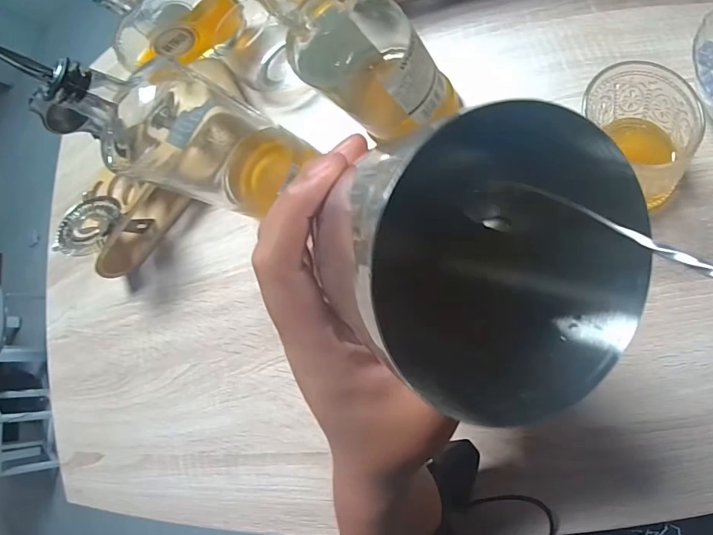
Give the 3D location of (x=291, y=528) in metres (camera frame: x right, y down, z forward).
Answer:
(-0.076, 0.257, 0.421)

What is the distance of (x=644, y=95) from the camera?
27.4 centimetres

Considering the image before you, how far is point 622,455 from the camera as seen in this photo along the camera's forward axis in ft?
0.957

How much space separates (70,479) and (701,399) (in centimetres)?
84.4

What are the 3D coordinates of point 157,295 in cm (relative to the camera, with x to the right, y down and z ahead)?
(-24.8, 2.7, 54.7)

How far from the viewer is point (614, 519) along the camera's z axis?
28.4 centimetres

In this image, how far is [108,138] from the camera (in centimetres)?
30.4

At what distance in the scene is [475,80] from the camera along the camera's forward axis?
0.399 meters

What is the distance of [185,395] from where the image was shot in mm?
499

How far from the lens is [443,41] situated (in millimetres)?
416

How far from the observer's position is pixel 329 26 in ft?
1.097

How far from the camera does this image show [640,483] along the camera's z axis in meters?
0.280

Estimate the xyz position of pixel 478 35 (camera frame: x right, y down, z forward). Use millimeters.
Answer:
(104, -225, 401)
